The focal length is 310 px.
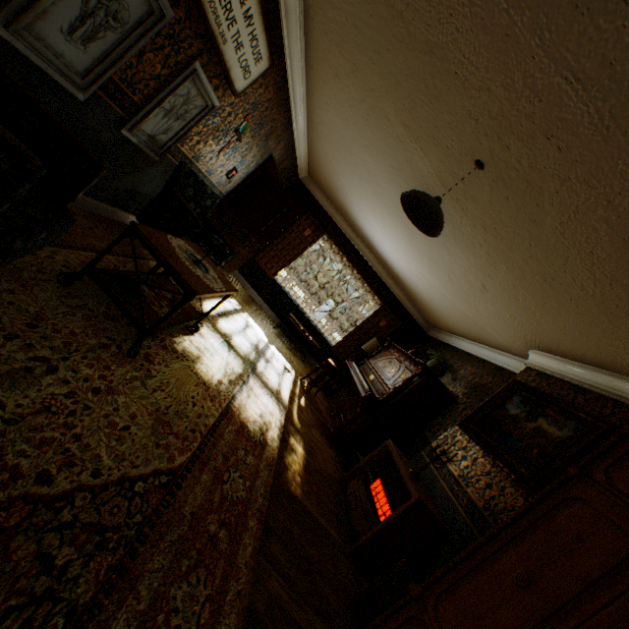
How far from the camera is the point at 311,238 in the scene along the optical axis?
8312mm

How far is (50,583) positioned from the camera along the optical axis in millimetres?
1117

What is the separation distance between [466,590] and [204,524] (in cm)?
177

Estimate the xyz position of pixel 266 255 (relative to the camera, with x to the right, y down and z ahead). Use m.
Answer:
(-1.27, -1.58, 8.37)

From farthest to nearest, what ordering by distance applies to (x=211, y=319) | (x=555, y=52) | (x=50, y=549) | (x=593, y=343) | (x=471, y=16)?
(x=211, y=319) → (x=593, y=343) → (x=471, y=16) → (x=555, y=52) → (x=50, y=549)

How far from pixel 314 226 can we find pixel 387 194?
3724 mm

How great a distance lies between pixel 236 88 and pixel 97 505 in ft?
13.3

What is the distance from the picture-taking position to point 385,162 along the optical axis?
4117mm

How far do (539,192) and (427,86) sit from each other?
1.24 m

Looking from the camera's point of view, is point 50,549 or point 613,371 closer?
point 50,549

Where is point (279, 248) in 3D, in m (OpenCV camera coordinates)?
(-0.92, -1.76, 8.34)

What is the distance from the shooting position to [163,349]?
9.32ft

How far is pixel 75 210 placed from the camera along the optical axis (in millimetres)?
3314

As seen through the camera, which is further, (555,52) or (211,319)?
(211,319)

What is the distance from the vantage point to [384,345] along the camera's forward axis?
754 centimetres

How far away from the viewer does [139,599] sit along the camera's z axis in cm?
131

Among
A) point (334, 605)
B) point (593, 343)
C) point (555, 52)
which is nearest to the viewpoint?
point (555, 52)

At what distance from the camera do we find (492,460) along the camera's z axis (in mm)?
3506

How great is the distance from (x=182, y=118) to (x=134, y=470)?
354cm

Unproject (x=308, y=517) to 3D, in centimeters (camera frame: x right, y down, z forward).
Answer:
(-6, 191, 295)

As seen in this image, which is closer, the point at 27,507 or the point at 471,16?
the point at 27,507

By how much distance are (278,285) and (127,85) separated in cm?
596

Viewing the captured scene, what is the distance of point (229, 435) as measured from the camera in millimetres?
2736
